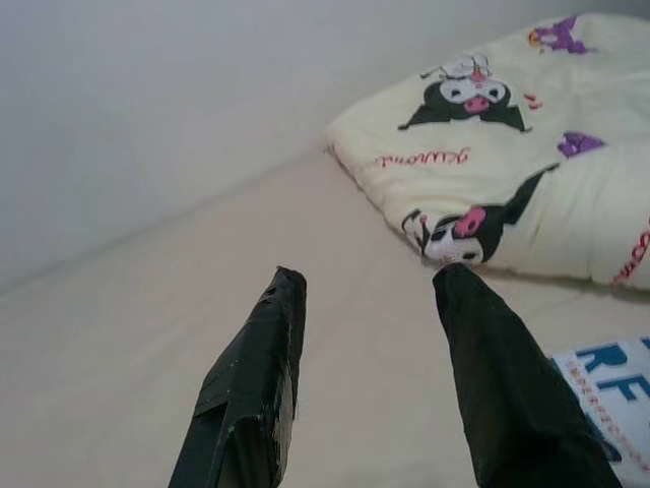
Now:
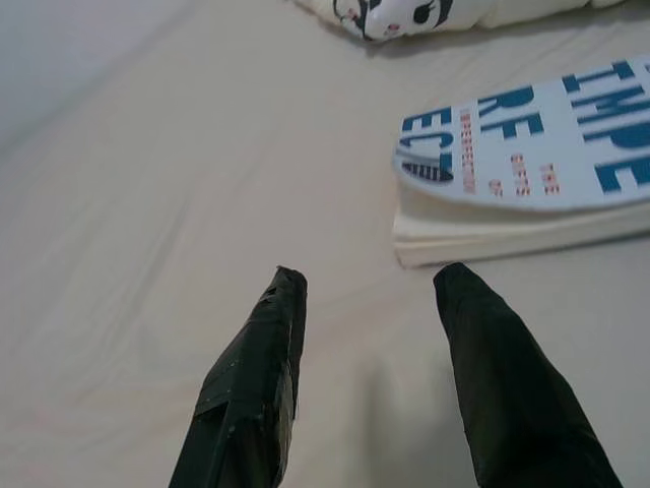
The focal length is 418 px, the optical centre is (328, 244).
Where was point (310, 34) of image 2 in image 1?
[378, 229]
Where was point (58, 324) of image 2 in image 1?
[144, 430]
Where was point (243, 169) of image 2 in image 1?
[316, 333]
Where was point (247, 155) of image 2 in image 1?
[320, 321]
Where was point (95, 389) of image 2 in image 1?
out of view
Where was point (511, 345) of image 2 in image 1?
on the gripper
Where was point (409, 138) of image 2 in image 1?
hidden
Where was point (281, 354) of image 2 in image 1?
on the gripper
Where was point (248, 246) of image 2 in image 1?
[315, 403]
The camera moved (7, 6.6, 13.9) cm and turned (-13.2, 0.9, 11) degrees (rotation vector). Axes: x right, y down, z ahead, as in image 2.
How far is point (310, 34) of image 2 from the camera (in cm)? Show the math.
Match in image 1: (378, 229)
Lens distortion: small
Without the rotation = (378, 229) rotated by (13.2, -0.9, -11) degrees = (360, 122)
Parallax in y = 122 - 34 = 88 px
Pixels from centre = 122 - 244 = -122 px
Depth = (focal length × move down - pixels from centre × move ahead) / parallax = (418 × 6.6 - (-122) × 13.9) / 88 = (2758.8 - (-1695.8)) / 88 = 4454.6 / 88 = 50.6 cm
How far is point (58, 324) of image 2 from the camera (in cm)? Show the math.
Match in image 1: (144, 430)
Lens distortion: small
Without the rotation = (144, 430) rotated by (13.2, -0.9, -11) degrees = (178, 354)
Parallax in x = 178 - 58 = 120 px
Pixels from centre = 178 - 328 = -150 px
Depth = (focal length × move right - pixels from centre × move ahead) / parallax = (418 × 7 - (-150) × 13.9) / 120 = (2926 - (-2085)) / 120 = 5011 / 120 = 41.8 cm
